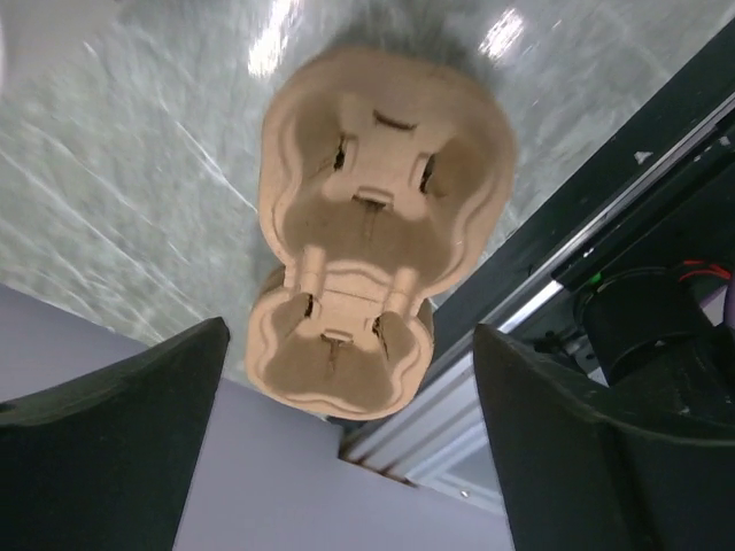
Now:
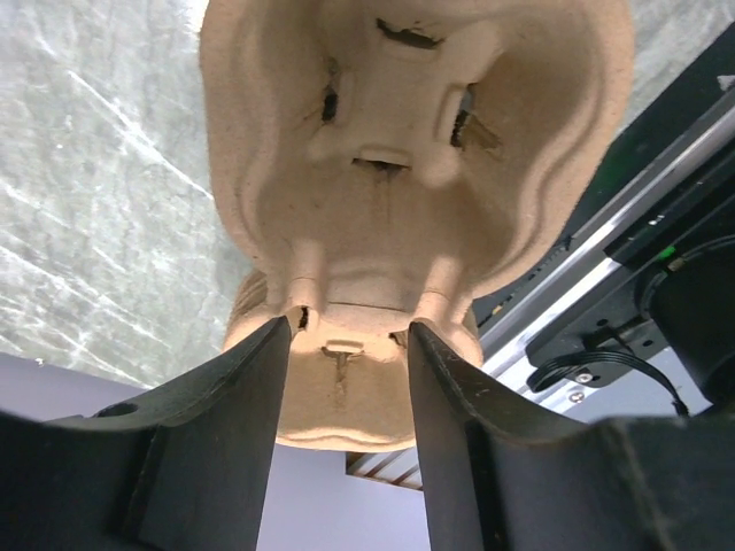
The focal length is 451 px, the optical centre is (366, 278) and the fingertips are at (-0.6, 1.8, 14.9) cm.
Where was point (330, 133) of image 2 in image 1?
[338, 177]
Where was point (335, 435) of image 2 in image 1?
[322, 400]
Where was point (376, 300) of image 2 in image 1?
[357, 291]
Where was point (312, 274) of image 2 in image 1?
[316, 270]
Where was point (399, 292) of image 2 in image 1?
[372, 287]
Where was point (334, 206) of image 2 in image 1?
[336, 225]
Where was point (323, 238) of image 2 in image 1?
[325, 246]
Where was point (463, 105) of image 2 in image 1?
[427, 167]
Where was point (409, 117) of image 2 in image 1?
[392, 172]
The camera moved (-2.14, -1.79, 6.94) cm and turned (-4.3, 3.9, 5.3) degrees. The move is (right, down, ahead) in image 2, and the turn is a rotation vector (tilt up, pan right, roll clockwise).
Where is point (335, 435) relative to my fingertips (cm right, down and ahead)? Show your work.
Match in image 1: (322, 400)
Lens distortion: small
Without the rotation = (322, 400) rotated by (4.3, -3.9, -5.3) degrees = (302, 370)
Disparity in y = 370 - 435 = -65 px
Pixels from centre = 370 - 278 = 92 px
Depth = (focal length × move down - pixels from centre × move ahead) / disparity = (451 × (-1.79) - 92 × 6.94) / (-65) = (-807.29 - 638.48) / (-65) = -1445.77 / (-65) = 22.2 cm
Right of the camera = (x - centre x) × depth / focal length = (335 - 366) × 22.2 / 451 = -1.5 cm
Down from the camera = (y - centre y) × depth / focal length = (435 - 278) × 22.2 / 451 = 7.7 cm
From the fingertips = (right, down, depth) - fingertips = (-1.5, 7.7, 22.2) - (-0.6, 1.8, 14.9) = (-0.9, 5.9, 7.3) cm
If I closed now, would that point be between the fingertips? no
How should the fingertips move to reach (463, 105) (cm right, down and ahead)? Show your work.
Match in image 1: (427, 167)
Lens distortion: small
Without the rotation = (427, 167) rotated by (4.3, -3.9, -5.3) degrees = (385, 127)
Disparity in x = 385 - 463 = -78 px
Pixels from centre = 385 - 366 = 19 px
Depth = (focal length × move right - pixels from centre × move ahead) / disparity = (451 × (-2.14) - 19 × 6.94) / (-78) = (-965.14 - 131.86) / (-78) = -1097 / (-78) = 14.1 cm
Right of the camera = (x - centre x) × depth / focal length = (463 - 366) × 14.1 / 451 = 3.0 cm
Down from the camera = (y - centre y) × depth / focal length = (105 - 278) × 14.1 / 451 = -5.4 cm
From the fingertips = (right, down, depth) - fingertips = (3.0, -5.4, 14.1) - (-0.6, 1.8, 14.9) = (3.6, -7.2, -0.8) cm
If I closed now, would that point be between the fingertips? no
